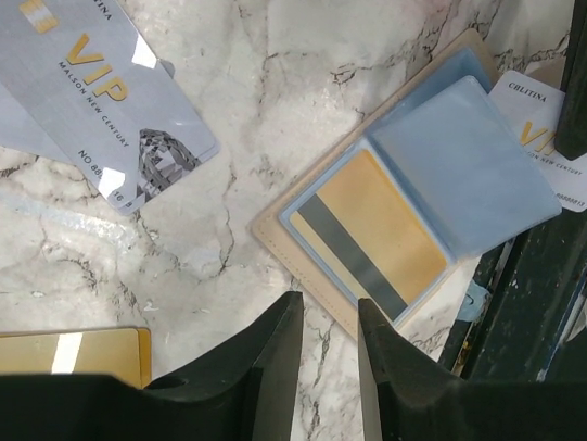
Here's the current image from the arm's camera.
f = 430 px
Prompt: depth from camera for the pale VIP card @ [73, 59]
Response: 17.1cm.

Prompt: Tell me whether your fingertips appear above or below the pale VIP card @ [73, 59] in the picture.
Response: Below.

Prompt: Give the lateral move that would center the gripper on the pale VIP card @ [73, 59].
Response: Left 10.4cm.

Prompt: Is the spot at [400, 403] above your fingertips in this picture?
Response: No.

